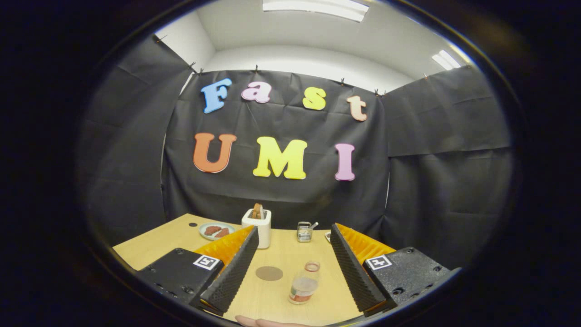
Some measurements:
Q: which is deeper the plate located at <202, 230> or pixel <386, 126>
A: Pixel <386, 126> is further away.
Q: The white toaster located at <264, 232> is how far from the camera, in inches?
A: About 22.9 in.
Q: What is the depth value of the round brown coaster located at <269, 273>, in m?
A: I'd say 0.406 m.
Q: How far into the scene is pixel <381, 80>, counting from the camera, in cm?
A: Somewhere near 113.5 cm.
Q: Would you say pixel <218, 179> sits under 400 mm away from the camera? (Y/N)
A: N
